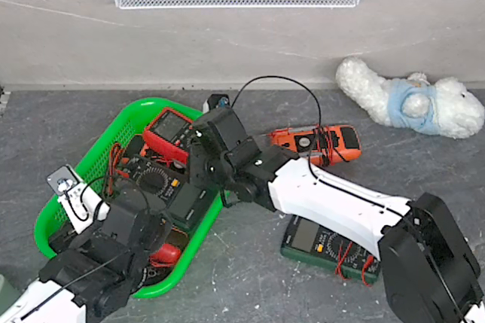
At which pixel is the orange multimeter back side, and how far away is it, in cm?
(326, 144), 106.8 cm
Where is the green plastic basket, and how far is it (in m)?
(145, 166), 0.990 m
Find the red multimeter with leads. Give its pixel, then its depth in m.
(169, 133), 1.012 m
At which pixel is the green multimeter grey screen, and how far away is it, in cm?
(172, 193), 95.7 cm
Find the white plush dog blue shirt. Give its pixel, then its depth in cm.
(391, 102), 109.7 cm
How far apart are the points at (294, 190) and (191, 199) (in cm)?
30.8
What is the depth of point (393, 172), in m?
1.088
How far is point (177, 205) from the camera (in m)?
0.947
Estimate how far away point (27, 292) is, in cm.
55.3
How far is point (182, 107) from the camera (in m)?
1.059
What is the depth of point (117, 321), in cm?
89.7
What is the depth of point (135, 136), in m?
1.077
